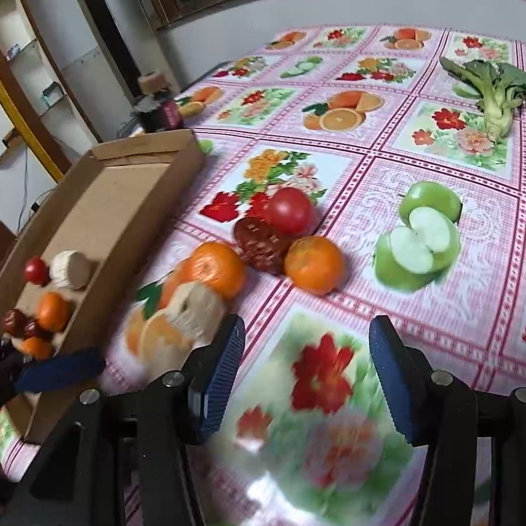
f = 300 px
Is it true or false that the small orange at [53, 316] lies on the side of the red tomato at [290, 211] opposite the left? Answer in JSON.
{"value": "false"}

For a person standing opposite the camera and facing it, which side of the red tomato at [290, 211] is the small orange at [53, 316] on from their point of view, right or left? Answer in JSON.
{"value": "right"}

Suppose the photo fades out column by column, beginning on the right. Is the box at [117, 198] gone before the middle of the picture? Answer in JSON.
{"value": "no"}

